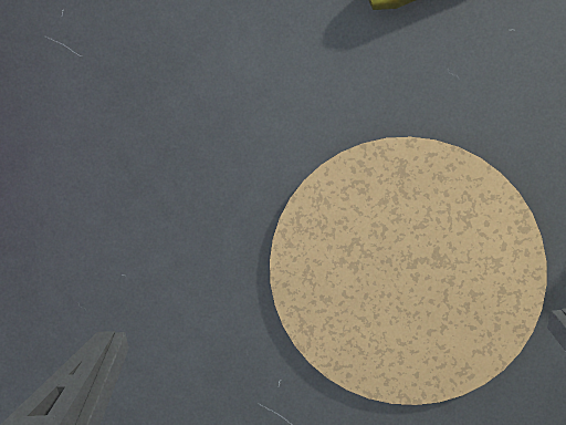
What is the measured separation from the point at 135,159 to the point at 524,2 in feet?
0.463

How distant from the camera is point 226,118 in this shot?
0.181m

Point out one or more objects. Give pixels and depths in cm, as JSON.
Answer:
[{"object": "coaster", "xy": [408, 270], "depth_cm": 16.8}]

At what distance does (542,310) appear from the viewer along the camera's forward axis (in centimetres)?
16.4

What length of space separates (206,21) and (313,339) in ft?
0.385

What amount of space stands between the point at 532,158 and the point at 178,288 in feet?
0.422

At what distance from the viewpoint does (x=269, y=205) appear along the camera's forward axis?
180 millimetres

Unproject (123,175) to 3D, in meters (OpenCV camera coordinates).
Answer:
(-0.060, -0.014, 0.190)

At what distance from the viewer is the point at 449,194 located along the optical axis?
164mm

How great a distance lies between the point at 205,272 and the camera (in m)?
0.186

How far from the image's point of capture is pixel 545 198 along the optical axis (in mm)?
162

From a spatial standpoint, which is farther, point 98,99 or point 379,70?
point 98,99

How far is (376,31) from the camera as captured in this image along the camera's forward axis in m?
0.169

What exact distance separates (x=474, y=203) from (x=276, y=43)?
0.085m

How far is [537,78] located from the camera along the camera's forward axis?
16.1 cm

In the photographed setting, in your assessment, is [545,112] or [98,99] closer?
[545,112]

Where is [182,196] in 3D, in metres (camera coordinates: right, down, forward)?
(-0.036, -0.006, 0.186)
